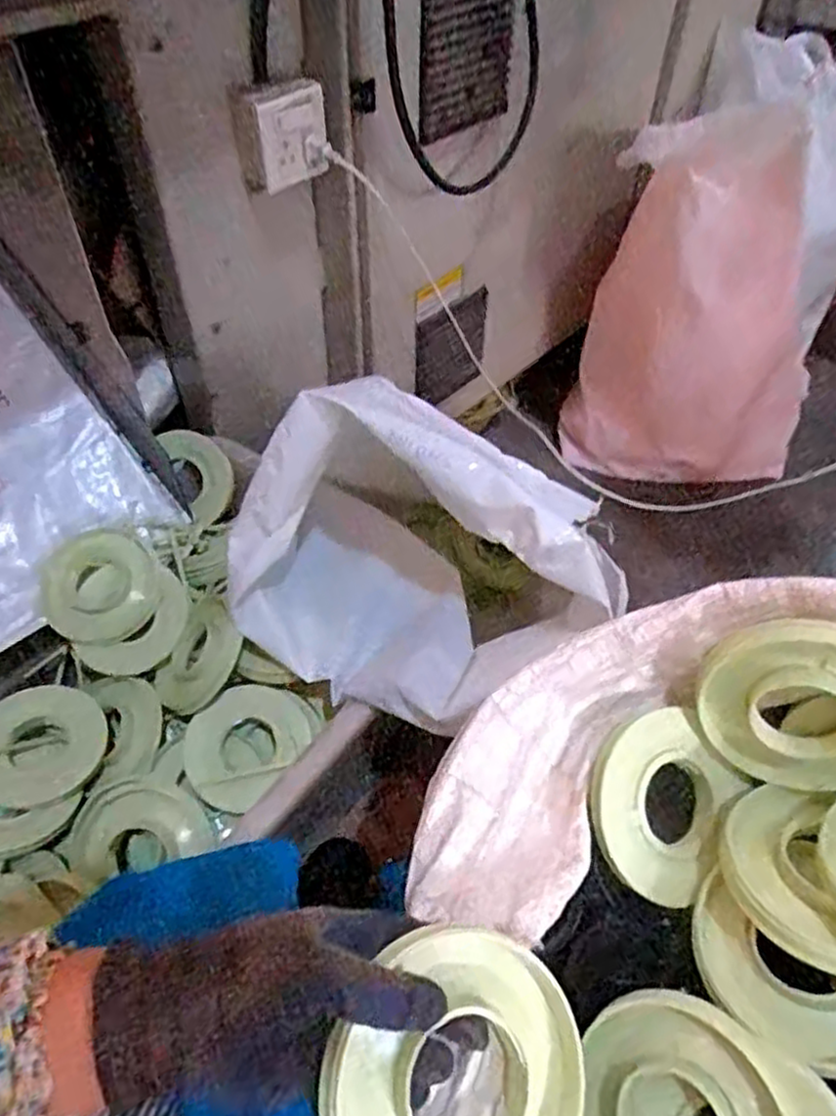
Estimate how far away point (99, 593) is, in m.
0.819
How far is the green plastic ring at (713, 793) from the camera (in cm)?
51.6
